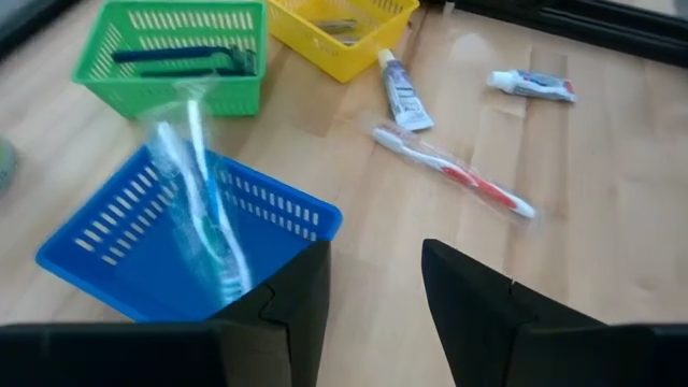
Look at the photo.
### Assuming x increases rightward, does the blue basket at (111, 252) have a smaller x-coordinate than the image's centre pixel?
yes

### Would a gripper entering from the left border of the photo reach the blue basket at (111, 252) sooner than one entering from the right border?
yes

